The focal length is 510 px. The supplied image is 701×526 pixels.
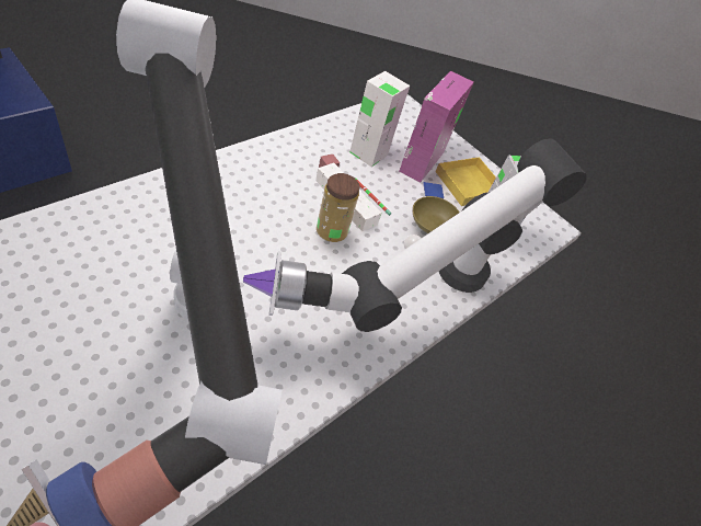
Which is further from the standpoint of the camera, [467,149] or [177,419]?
[467,149]

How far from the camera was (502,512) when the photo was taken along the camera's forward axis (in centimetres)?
154.8

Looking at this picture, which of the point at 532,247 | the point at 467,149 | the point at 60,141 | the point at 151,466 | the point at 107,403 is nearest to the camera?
the point at 151,466

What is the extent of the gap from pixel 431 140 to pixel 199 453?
92.1 cm

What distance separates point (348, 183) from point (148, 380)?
19.96 inches

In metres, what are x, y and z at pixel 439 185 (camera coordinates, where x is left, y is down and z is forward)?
(-0.224, -0.193, 1.269)

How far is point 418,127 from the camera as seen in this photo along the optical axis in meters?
1.17

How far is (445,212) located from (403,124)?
35.2cm

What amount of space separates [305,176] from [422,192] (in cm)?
29.0

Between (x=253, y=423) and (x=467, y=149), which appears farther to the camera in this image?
(x=467, y=149)

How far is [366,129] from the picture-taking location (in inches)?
47.65

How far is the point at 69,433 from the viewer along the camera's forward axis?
0.74m

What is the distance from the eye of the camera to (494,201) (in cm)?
87.4

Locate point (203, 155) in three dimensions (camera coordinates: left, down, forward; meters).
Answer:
(0.137, -0.100, 0.469)

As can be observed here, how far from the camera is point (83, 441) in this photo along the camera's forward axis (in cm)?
74.1

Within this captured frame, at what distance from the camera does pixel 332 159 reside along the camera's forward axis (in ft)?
3.94

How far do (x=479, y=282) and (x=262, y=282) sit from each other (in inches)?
18.51

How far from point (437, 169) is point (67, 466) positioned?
3.286 ft

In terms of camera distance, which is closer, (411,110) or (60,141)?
(411,110)

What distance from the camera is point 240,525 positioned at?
4.543ft

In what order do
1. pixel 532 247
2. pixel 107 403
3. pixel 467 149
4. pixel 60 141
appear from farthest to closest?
pixel 60 141 > pixel 467 149 > pixel 532 247 > pixel 107 403

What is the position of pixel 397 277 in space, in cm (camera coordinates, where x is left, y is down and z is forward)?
(-7.7, 2.4, 83.9)

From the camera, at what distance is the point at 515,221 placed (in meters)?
0.94
